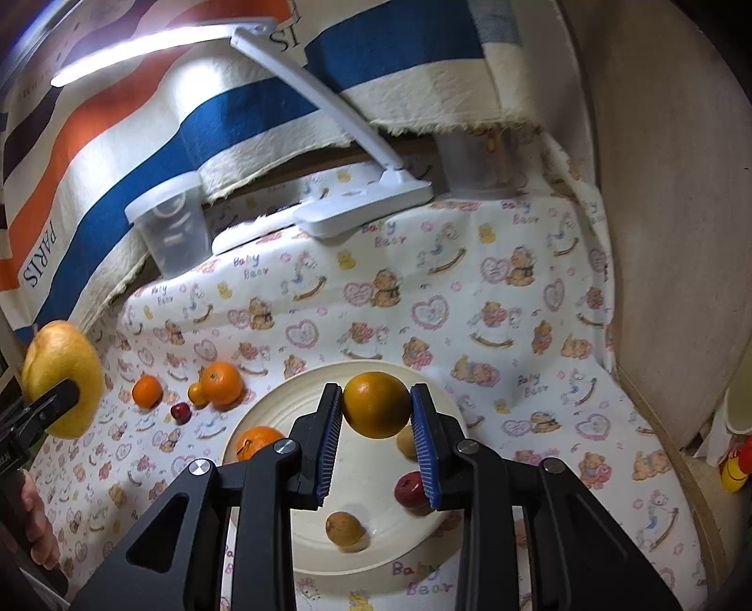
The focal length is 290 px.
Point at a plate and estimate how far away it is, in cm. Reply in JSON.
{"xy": [300, 530], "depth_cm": 15.7}
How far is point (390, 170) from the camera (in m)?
0.271
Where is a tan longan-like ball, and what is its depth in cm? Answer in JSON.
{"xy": [344, 527], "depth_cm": 14.1}
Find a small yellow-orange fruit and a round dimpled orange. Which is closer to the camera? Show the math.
Small yellow-orange fruit: pixel (197, 393), depth ≈ 28.8 cm
Round dimpled orange: pixel (376, 405), depth ≈ 10.4 cm
Compare the depths: 10.4 < 28.8
Answer: round dimpled orange
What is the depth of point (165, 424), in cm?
27.3
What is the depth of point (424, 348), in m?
0.284
